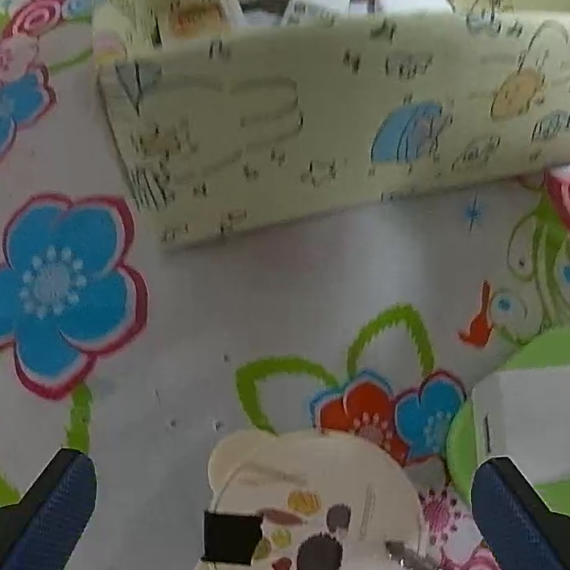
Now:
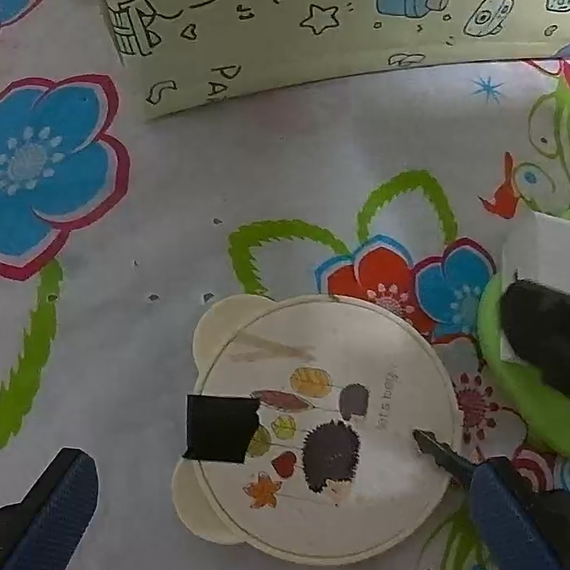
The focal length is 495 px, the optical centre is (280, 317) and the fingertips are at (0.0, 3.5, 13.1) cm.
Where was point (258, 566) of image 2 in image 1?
out of view
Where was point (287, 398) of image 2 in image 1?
[285, 516]
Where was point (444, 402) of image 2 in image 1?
[412, 515]
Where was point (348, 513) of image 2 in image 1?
out of view
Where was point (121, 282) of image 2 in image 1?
[144, 409]
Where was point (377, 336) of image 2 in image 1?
[359, 464]
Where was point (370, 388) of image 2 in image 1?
[352, 507]
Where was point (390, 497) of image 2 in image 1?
out of view
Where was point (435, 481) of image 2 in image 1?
out of view
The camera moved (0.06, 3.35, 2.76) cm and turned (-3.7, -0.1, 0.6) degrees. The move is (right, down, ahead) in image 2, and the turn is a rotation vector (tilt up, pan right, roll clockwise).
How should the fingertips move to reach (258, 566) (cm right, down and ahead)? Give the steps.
Same point in image 1: out of view, so can't triangulate
Estimated depth: about 12.4 cm
Right of the camera: about -0.6 cm
Down from the camera: about 6.9 cm
Offset = (right, down, depth) - fingertips = (-0.6, 6.9, 12.4) - (0.0, 3.5, 13.1) = (-0.6, 3.4, -0.7) cm
Would closing now pinch that exact spot? no
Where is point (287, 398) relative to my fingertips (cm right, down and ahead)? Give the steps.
Same point in image 1: (285, 516)
Lens distortion: too large to triangulate
Estimated depth: about 12.9 cm
Right of the camera = (x - centre x) * depth / focal length = (287 - 280) * 12.9 / 495 = 0.2 cm
Down from the camera = (y - centre y) * depth / focal length = (398 - 317) * 12.9 / 495 = 2.1 cm
Offset = (right, down, depth) - fingertips = (0.2, 2.1, 12.9) - (0.0, 3.5, 13.1) = (0.2, -1.4, -0.2) cm
Would closing now pinch that exact spot? maybe
